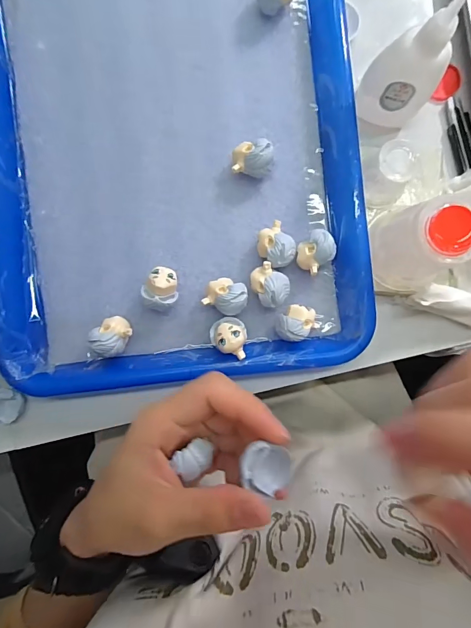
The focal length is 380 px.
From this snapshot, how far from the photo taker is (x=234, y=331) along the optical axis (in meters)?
0.24

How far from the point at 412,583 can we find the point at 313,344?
13.6 cm

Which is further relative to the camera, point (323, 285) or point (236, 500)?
point (323, 285)

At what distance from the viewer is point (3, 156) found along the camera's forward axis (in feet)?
0.84

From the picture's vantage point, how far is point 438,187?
0.27m

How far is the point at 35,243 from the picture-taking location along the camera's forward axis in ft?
0.88

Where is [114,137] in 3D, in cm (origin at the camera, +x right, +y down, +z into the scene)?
(-8.5, -12.5, 27.0)

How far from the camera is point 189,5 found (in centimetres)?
26.6

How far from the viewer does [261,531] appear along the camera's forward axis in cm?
23.2

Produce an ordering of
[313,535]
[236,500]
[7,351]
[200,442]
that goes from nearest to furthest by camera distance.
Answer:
[236,500]
[200,442]
[313,535]
[7,351]

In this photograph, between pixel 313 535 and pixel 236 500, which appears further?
pixel 313 535

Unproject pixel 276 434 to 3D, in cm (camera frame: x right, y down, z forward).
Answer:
(1.8, 5.3, 16.9)

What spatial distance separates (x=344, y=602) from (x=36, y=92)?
0.35 m

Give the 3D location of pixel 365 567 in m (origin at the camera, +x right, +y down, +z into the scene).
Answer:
(0.066, 0.128, 0.193)

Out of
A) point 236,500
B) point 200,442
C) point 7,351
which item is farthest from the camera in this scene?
point 7,351

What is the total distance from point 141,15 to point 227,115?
9.2cm

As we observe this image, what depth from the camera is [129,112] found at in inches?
10.63

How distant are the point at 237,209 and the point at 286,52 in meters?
0.12

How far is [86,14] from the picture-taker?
0.27 metres

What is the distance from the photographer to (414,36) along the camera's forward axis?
0.702ft

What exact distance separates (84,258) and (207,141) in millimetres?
119

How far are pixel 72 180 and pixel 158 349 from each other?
0.431ft
